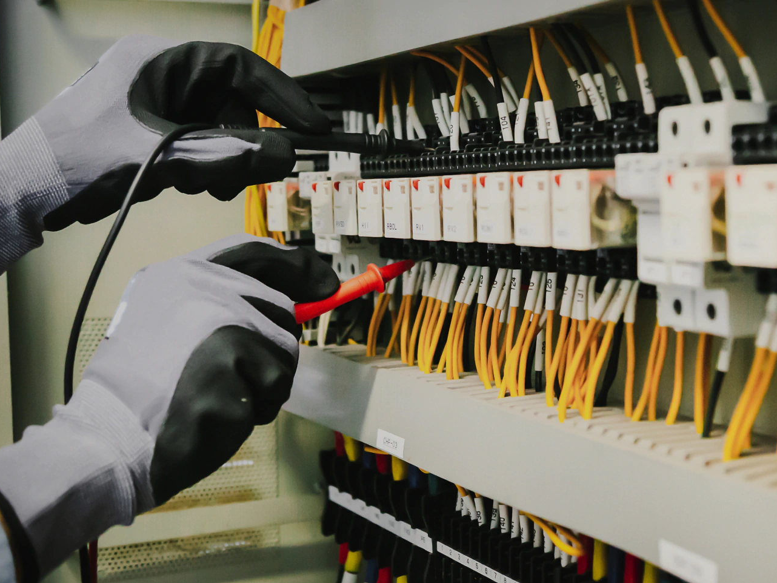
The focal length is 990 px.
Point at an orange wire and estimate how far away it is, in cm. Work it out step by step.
Position in the image: (538, 65)
Endpoints: (531, 27), (546, 101)
Size in the image = √((546 − 531)² + (101 − 27)²) = 76 px
Real size ≈ 2.9 cm
Depth = focal length × real size / size in the image = 990 × 2.9 / 76 = 37.8 cm
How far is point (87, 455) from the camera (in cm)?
30.5
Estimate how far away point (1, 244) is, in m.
0.379
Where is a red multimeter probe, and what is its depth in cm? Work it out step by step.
Position in the image: (353, 289)
Endpoints: (296, 317), (412, 260)
Size in the image = √((412 − 296)² + (317 − 260)²) = 129 px
Real size ≈ 5.5 cm
Depth = focal length × real size / size in the image = 990 × 5.5 / 129 = 42.2 cm
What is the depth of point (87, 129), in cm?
37.2
